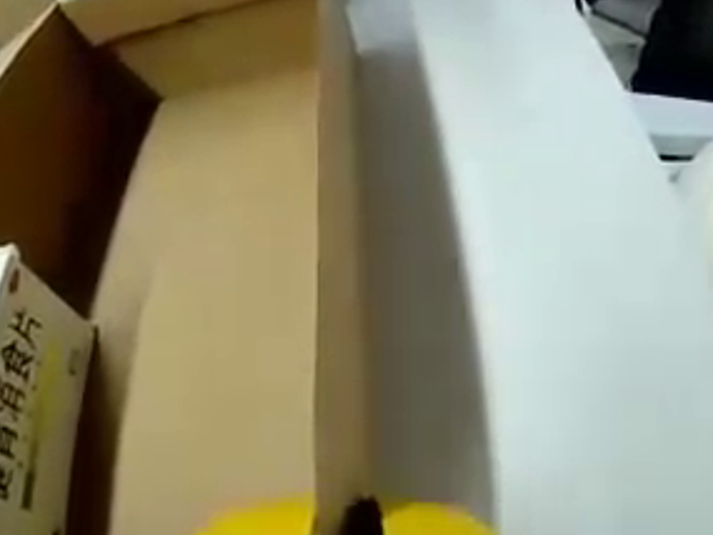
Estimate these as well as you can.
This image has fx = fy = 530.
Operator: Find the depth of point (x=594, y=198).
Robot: 21 centimetres.
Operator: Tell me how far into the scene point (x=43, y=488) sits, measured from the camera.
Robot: 16 centimetres.
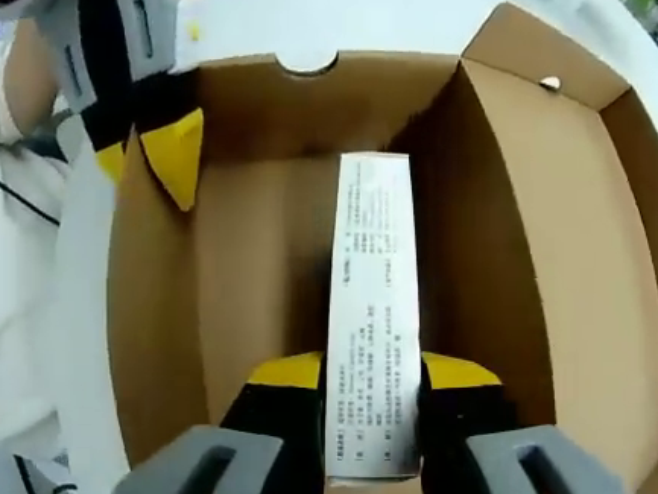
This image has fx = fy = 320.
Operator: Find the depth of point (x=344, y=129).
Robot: 18 centimetres.
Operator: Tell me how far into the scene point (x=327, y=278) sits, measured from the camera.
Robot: 19 centimetres.
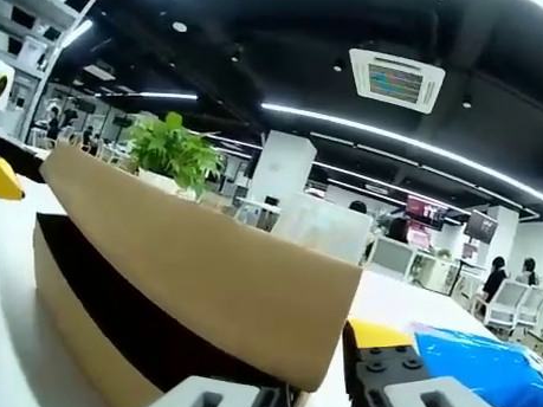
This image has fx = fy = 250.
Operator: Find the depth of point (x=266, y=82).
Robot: 369 centimetres.
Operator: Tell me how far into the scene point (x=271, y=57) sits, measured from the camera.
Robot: 294 centimetres.
